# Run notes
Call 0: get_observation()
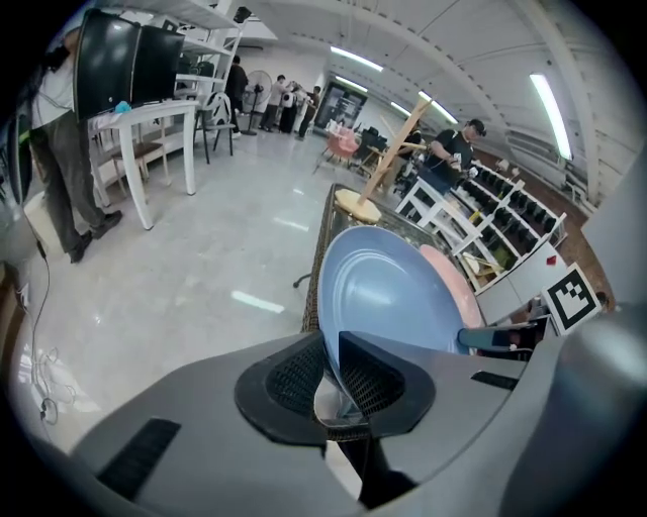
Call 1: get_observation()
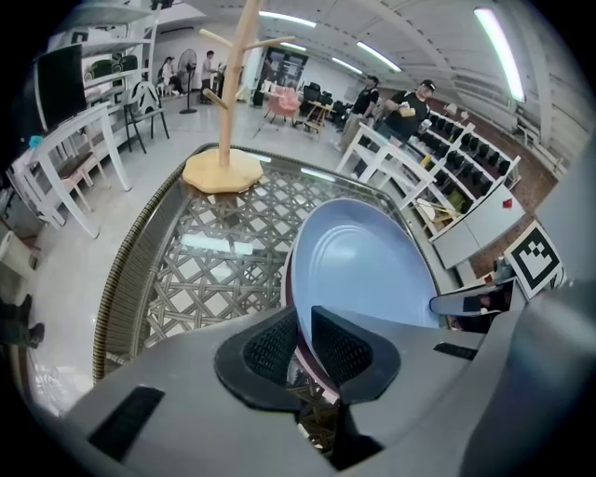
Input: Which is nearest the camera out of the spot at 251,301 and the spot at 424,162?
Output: the spot at 251,301
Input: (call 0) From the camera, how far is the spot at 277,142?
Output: 2.8 m
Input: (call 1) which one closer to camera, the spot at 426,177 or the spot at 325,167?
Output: the spot at 426,177
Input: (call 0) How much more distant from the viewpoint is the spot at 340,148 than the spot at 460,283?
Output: 2.5 m
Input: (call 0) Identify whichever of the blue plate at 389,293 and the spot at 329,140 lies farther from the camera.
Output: the spot at 329,140
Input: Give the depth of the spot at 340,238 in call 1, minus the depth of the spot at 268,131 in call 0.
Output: -3.2 m
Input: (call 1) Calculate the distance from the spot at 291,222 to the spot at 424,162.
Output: 1.6 m
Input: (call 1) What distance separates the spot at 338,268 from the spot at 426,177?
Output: 1.6 m
